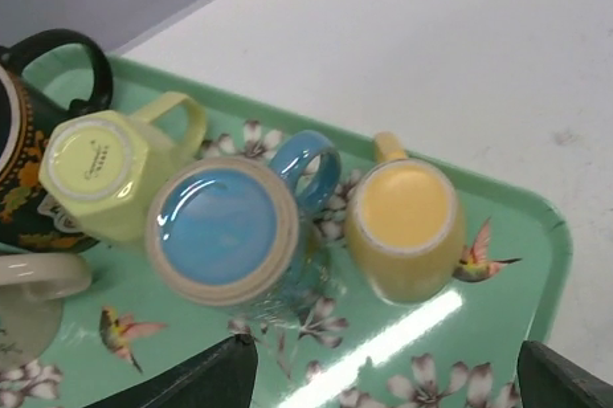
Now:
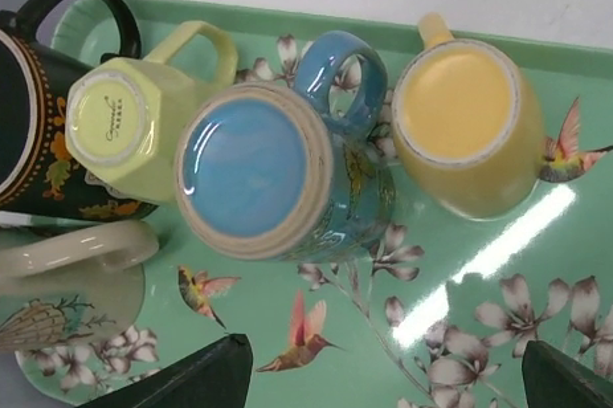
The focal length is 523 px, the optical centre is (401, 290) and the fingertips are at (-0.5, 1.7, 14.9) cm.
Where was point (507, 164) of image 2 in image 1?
[436, 260]
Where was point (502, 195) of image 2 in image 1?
[423, 285]
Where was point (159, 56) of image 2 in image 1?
[145, 116]
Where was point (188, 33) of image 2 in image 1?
[172, 103]
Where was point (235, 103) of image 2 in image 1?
[220, 171]
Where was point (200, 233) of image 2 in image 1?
[164, 275]
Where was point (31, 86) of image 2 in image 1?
[15, 117]
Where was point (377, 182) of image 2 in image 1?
[321, 258]
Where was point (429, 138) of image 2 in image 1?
[381, 229]
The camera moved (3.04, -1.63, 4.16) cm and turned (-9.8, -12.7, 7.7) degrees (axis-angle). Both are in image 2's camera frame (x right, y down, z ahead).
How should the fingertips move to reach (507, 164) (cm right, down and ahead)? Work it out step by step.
In image 1: (436, 260)
Lens distortion: small
Corrected for the turn = (436, 260) rotated by (9.8, 12.7, -7.7) degrees = (548, 152)
Disparity in x = 548 - 507 = 41 px
Pixels from centre = 548 - 401 = 147 px
Depth = (focal length × move right - pixels from centre × move ahead) / disparity = (523 × 3.04 - 147 × 4.16) / 41 = (1589.92 - 611.52) / 41 = 978.4 / 41 = 23.9 cm
Right of the camera = (x - centre x) × depth / focal length = (507 - 401) × 23.9 / 523 = 4.8 cm
Down from the camera = (y - centre y) × depth / focal length = (164 - 290) × 23.9 / 523 = -5.8 cm
From the fingertips = (right, down, depth) - fingertips = (4.8, -5.8, 23.9) - (-0.5, 1.7, 14.9) = (5.3, -7.5, 9.0) cm
Between the fingers? no
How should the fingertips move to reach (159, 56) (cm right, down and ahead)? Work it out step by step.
In image 1: (145, 116)
Lens distortion: small
Corrected for the turn = (145, 116) rotated by (9.8, 12.7, -7.7) degrees = (239, 59)
Disparity in x = 239 - 159 = 80 px
Pixels from centre = 239 - 401 = -162 px
Depth = (focal length × move right - pixels from centre × move ahead) / disparity = (523 × 3.04 - (-162) × 4.16) / 80 = (1589.92 - (-673.92)) / 80 = 2263.84 / 80 = 28.3 cm
Right of the camera ≈ -13.2 cm
Down from the camera ≈ -12.8 cm
From the fingertips = (right, down, depth) - fingertips = (-13.2, -12.8, 28.3) - (-0.5, 1.7, 14.9) = (-12.7, -14.5, 13.4) cm
Between the fingers? no
